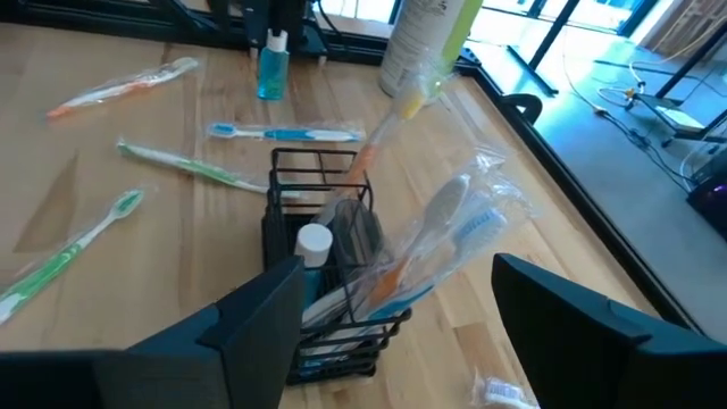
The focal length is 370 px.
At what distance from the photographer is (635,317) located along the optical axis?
6.7 centimetres

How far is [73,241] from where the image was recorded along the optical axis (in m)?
0.295

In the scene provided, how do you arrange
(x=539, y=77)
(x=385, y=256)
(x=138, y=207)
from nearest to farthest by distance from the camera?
(x=385, y=256) → (x=138, y=207) → (x=539, y=77)

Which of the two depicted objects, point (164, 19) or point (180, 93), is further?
point (164, 19)

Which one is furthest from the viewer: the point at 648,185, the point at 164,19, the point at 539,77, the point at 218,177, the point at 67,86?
the point at 539,77

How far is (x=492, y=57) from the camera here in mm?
3076

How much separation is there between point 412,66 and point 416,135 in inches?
4.07

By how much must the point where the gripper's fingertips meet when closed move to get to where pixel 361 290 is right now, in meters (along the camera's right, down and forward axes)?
(-0.016, 0.036, 0.123)

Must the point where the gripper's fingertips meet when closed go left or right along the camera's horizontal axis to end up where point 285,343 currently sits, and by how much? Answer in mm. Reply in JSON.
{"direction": "left", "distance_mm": 31}

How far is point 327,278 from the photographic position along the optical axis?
0.268 meters

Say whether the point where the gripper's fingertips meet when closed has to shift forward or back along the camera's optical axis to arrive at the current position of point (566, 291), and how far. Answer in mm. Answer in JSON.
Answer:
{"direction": "back", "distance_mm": 30}

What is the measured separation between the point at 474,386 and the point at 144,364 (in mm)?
323

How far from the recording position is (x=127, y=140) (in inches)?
15.05

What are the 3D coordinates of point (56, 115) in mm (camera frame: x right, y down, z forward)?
(-326, -92, 377)

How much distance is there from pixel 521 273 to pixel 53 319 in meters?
0.318

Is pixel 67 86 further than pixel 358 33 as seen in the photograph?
No

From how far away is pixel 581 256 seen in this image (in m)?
0.459

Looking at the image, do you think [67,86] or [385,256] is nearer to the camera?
[385,256]

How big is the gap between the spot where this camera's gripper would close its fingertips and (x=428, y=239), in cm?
8.8

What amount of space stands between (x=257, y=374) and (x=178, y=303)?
258 millimetres

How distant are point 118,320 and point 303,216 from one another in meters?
0.170

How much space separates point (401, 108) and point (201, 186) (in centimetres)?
23.5

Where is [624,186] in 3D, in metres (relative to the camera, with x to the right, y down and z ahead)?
(1.581, -0.106, 2.280)

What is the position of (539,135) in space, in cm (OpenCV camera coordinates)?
(27.8, -11.3, 60.7)

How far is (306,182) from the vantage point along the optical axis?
0.413 meters

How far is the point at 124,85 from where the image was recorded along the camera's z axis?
0.429 meters

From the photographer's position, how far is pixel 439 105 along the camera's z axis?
0.615m
